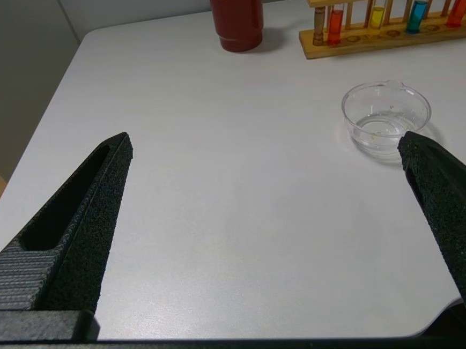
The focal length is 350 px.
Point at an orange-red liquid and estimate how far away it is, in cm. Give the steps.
Position in the image: (338, 13)
Edge pixels: (333, 44), (337, 10)
Size in pixels = sqrt((337 - 333)^2 + (44 - 10)^2) = 34 px
Actual size: about 4.8 cm
Distance = focal length * actual size / size in pixels = 350 * 4.8 / 34 = 49.4 cm
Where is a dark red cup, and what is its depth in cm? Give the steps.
Position in the image: (235, 6)
Edge pixels: (213, 14), (262, 13)
Size in pixels = sqrt((262 - 213)^2 + (14 - 13)^2) = 49 px
Actual size: about 7.3 cm
Distance = focal length * actual size / size in pixels = 350 * 7.3 / 49 = 52.1 cm
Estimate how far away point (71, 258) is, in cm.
7.7
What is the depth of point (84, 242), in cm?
8.4
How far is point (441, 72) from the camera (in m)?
0.443
